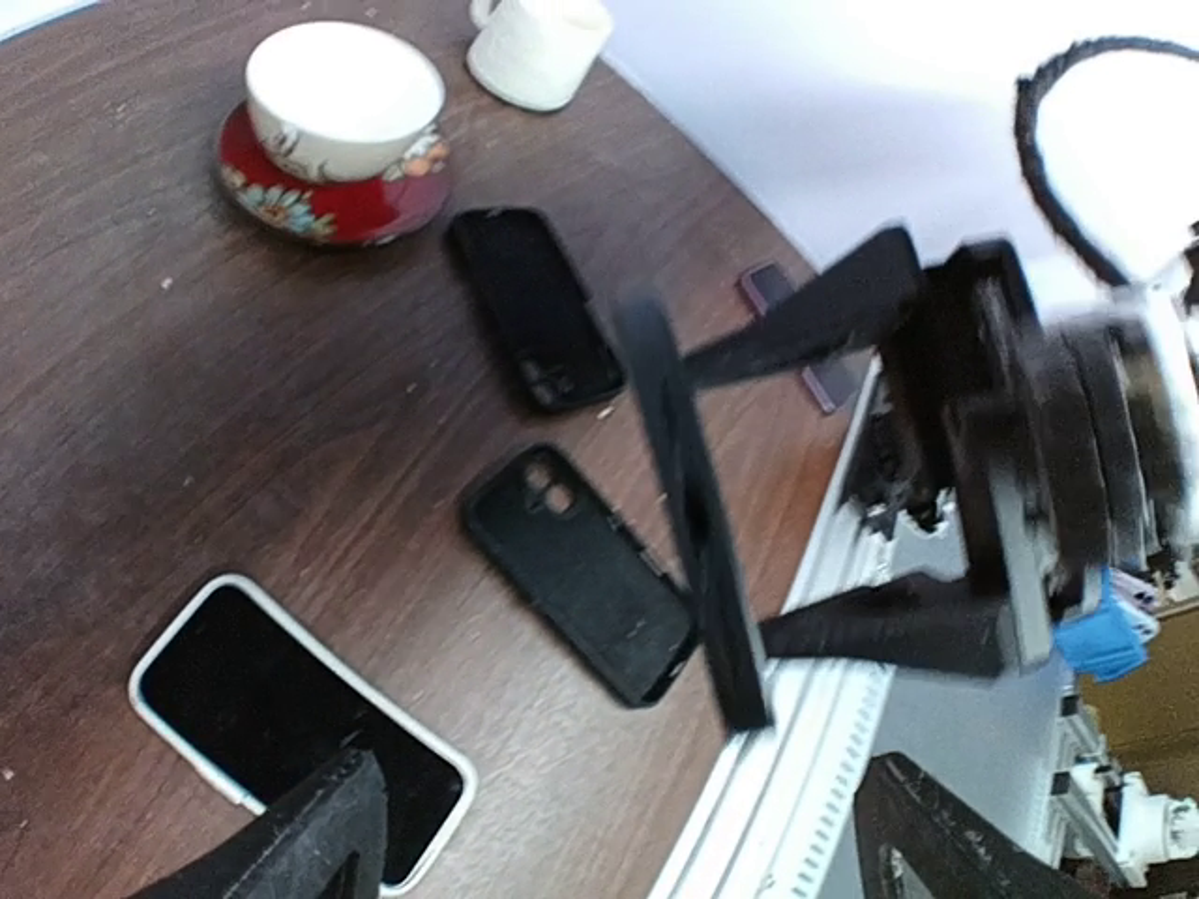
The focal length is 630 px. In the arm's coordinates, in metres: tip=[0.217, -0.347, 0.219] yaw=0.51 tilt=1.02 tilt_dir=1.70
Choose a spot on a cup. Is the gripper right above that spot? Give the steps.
Cup: pixel (347, 96)
Spot straight below the gripper: (381, 767)
Offset right in the image ≈ -0.108 m
Offset up in the image ≈ 0.324 m
Image right, in the arm's axes = (cos(yaw), sin(yaw)) = (cos(0.51), sin(0.51)) = (0.873, 0.488)
Image up, in the arm's axes = (-sin(yaw), cos(yaw)) = (-0.488, 0.873)
Move = offset right * image right + offset up * image up = -0.108 * (0.873, 0.488) + 0.324 * (-0.488, 0.873) = (-0.252, 0.230) m
Target = tip + move = (0.217, -0.347) + (-0.252, 0.230) = (-0.035, -0.117) m
Length of the move = sqrt((-0.252)^2 + 0.230^2) = 0.341 m
Lined up (within 0.02 m)? 0.341 >= 0.02, so no
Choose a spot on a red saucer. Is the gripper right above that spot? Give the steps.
Red saucer: pixel (340, 197)
Spot straight below the gripper: (381, 767)
Offset right in the image ≈ -0.091 m
Offset up in the image ≈ 0.305 m
Image right, in the arm's axes = (cos(yaw), sin(yaw)) = (cos(0.51), sin(0.51)) = (0.873, 0.488)
Image up, in the arm's axes = (-sin(yaw), cos(yaw)) = (-0.488, 0.873)
Move = offset right * image right + offset up * image up = -0.091 * (0.873, 0.488) + 0.305 * (-0.488, 0.873) = (-0.228, 0.222) m
Target = tip + move = (0.217, -0.347) + (-0.228, 0.222) = (-0.011, -0.125) m
Length of the move = sqrt((-0.228)^2 + 0.222^2) = 0.318 m
Lined up (within 0.02 m)? 0.318 >= 0.02, so no
